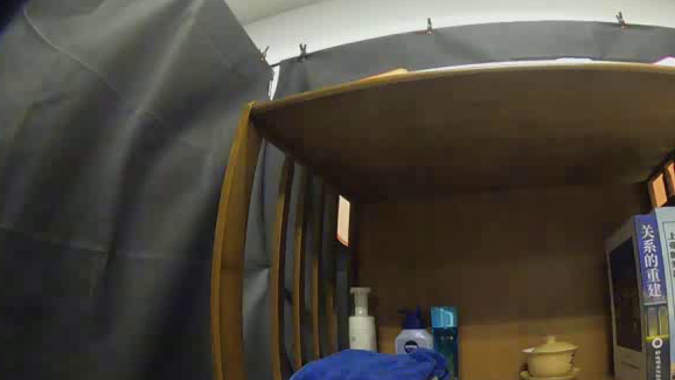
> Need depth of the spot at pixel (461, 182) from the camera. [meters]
The camera is 0.623 meters from the spot at pixel (461, 182).
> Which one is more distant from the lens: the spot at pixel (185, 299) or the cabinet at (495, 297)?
It would be the spot at pixel (185, 299).
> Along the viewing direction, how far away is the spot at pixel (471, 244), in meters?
The depth is 0.621 meters.
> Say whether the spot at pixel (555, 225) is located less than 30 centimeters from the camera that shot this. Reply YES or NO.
NO
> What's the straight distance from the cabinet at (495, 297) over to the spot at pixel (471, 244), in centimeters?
11.4 centimeters
